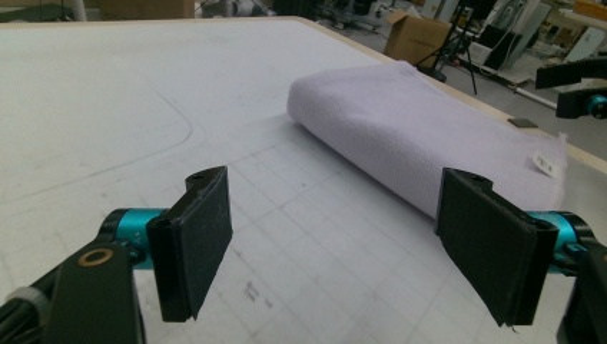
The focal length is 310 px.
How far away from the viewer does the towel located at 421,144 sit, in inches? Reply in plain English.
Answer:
Along the camera's viewing axis, the towel located at 421,144 is 7.9 inches out.
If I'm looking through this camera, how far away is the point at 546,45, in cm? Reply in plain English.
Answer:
The distance from the camera to the point at 546,45 is 391.8 centimetres.
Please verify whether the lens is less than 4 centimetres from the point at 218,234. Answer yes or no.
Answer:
No
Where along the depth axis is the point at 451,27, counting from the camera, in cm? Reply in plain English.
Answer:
The camera sees the point at 451,27 at a depth of 248.6 centimetres.
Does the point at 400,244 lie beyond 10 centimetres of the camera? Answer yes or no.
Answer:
Yes
